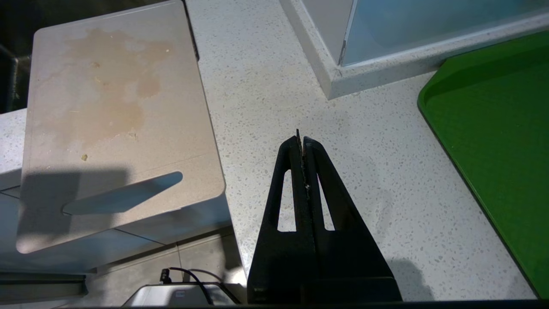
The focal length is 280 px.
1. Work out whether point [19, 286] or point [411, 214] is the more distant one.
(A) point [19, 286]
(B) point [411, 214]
(A)
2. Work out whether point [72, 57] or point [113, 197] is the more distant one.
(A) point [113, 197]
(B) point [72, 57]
(B)
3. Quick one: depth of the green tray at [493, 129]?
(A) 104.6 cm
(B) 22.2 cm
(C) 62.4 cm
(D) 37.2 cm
(D)
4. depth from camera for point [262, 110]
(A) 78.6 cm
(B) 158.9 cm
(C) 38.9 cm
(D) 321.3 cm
(C)
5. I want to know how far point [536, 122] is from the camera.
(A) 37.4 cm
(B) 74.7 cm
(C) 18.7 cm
(A)
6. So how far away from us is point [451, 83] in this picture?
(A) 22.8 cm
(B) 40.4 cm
(B)
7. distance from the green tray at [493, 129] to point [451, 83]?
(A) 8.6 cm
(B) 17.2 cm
(A)
